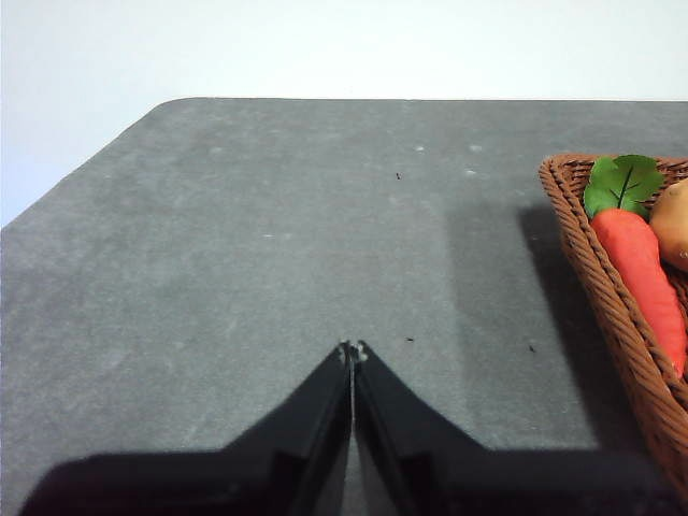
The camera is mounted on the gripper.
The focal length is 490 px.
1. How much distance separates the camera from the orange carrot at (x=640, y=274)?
approximately 29 cm
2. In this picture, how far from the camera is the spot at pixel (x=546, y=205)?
approximately 45 cm
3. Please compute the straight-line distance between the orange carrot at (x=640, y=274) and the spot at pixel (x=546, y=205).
approximately 17 cm
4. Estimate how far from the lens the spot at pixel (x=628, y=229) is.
approximately 32 cm
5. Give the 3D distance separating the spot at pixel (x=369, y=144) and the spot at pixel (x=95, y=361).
approximately 39 cm
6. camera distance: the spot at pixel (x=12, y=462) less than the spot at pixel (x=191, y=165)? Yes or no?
yes
